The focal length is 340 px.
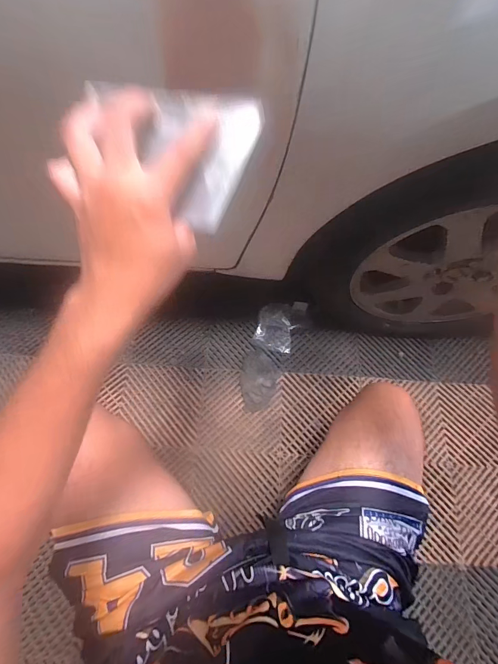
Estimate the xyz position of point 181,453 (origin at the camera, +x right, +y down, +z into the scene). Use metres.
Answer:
(-0.163, 0.296, 0.820)

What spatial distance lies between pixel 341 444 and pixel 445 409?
1.428 feet

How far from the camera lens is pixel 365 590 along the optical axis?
443 mm

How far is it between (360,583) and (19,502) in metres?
0.430

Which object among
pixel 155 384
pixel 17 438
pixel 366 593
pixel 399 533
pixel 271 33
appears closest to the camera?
pixel 17 438

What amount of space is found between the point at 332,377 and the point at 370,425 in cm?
30.5

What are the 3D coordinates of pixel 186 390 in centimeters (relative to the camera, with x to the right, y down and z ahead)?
(-16.2, 15.1, 87.7)

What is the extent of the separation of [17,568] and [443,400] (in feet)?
2.962

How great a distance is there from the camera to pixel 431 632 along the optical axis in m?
0.674

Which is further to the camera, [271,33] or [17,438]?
[271,33]

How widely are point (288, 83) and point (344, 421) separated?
1.669 feet

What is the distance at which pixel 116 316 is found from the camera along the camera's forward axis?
24.6 centimetres

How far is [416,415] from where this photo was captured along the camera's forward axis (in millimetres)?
608

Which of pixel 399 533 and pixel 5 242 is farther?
pixel 5 242

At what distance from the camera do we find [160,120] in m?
0.271

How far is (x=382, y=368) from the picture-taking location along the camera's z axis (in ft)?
2.923

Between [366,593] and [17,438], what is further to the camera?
[366,593]

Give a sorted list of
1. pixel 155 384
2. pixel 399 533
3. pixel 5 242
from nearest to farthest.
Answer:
1. pixel 399 533
2. pixel 155 384
3. pixel 5 242

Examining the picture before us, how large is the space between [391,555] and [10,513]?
0.469 metres

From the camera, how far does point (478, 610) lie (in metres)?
0.687

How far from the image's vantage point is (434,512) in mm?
767

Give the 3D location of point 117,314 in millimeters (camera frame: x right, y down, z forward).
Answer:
(-96, -13, 246)

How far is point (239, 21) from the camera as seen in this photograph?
286mm
